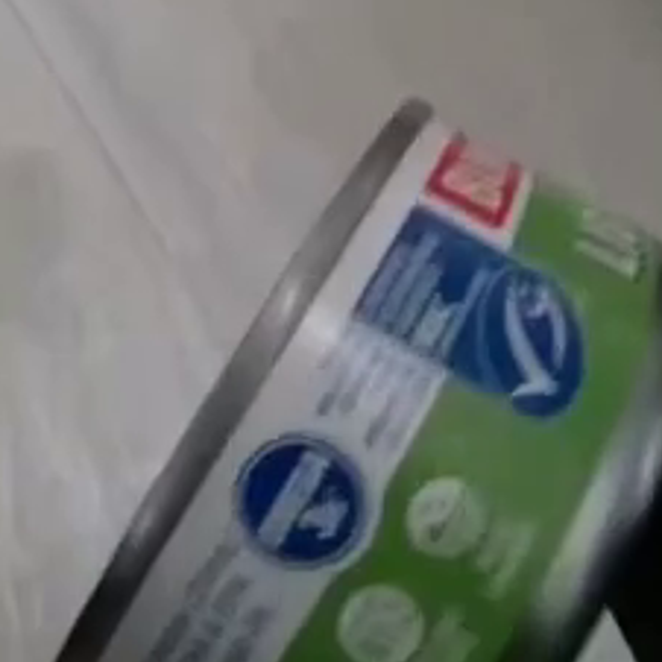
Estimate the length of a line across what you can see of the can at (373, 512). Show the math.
Real size ≈ 3.6 cm
Edge pixels: (198, 411), (584, 634)
Apparent size = √((584 − 198)² + (634 − 411)²) = 446 px
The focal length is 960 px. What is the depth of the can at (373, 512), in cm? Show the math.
Distance from the camera = focal length × real size ÷ apparent size = 960 × 3.6 ÷ 446 = 7.7 cm
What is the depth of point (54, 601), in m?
0.148
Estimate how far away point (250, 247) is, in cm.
18.0
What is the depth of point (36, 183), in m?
0.183
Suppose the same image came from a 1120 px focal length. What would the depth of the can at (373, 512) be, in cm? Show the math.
Distance from the camera = focal length × real size ÷ apparent size = 1120 × 3.6 ÷ 446 = 9.0 cm
